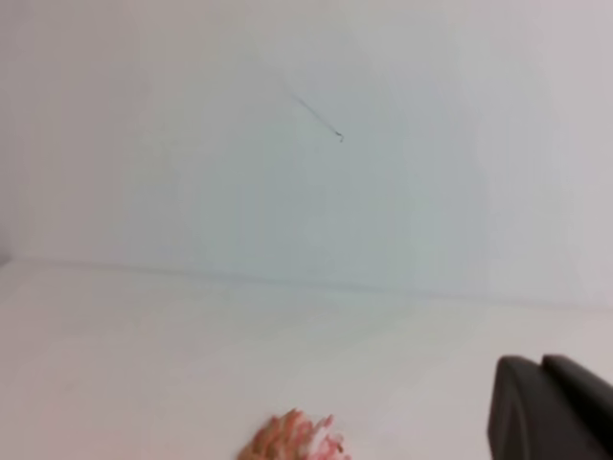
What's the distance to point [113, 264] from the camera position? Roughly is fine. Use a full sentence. From the viewpoint of this photo, point [113, 264] is 770 mm away.
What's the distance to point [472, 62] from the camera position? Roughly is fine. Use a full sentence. From the viewpoint of this photo, point [472, 62] is 540 mm away.
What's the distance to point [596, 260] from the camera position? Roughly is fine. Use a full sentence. From the viewpoint of this photo, point [596, 260] is 583 mm away.
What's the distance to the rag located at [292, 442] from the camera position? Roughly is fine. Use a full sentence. From the viewpoint of this photo, the rag located at [292, 442] is 484 mm away.
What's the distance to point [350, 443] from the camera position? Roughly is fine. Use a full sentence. From the viewpoint of this photo, point [350, 443] is 484 mm away.
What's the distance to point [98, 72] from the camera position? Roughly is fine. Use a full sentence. From the viewpoint of this photo, point [98, 72] is 644 mm away.
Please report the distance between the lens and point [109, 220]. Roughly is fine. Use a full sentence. The photo places point [109, 220] at a depth of 744 mm.
